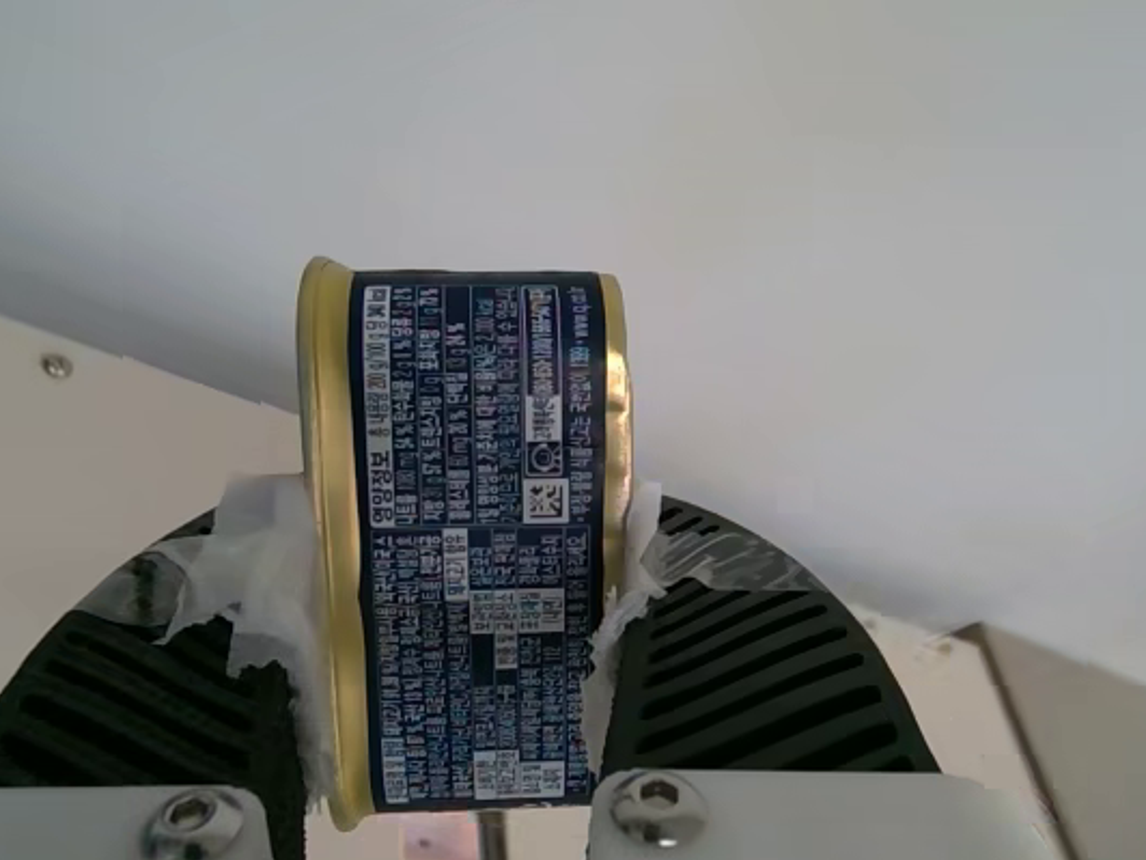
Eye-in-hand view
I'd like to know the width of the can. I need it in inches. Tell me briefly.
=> Best guess: 1.6 inches.
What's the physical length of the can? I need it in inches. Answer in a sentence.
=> I make the can about 3.0 inches.
